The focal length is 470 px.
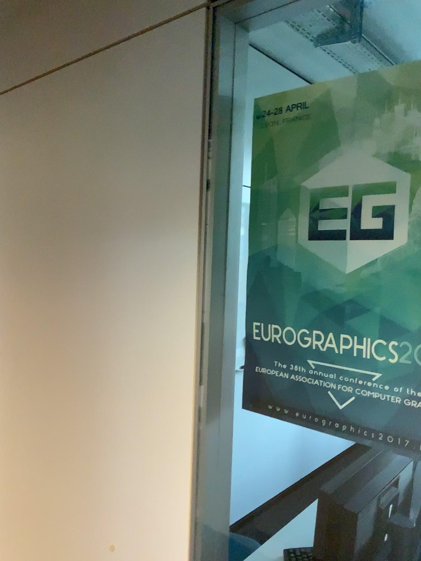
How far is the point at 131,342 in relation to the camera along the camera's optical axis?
99 cm

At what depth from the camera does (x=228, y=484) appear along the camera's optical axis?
0.94 m

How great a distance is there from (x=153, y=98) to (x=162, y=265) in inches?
13.3

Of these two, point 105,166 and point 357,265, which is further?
point 105,166

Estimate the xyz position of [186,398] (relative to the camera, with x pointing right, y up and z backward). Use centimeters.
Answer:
(-4, -24, -88)

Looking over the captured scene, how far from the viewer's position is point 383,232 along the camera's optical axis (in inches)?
29.4

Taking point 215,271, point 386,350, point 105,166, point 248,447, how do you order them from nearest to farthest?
point 386,350
point 215,271
point 105,166
point 248,447

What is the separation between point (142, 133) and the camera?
961 millimetres

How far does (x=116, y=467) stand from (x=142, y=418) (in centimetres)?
15

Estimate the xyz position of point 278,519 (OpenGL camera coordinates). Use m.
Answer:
(0.32, -1.15, -2.19)

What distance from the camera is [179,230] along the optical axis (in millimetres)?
896

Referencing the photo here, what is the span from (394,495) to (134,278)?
2.83 feet

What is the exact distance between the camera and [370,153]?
29.9 inches

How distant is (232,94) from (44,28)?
0.67 metres

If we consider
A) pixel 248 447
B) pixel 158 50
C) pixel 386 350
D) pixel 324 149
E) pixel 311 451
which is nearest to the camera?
pixel 386 350

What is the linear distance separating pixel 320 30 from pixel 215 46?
79.5 inches

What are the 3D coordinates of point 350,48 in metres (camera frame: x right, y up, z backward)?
(0.81, 1.30, -2.68)

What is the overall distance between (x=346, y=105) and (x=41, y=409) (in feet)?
3.37

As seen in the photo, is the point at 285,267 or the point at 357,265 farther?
the point at 285,267

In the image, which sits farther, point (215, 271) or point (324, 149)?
point (215, 271)

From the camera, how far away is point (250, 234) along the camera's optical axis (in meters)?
0.93

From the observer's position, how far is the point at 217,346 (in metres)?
0.88

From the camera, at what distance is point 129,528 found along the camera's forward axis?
990 millimetres
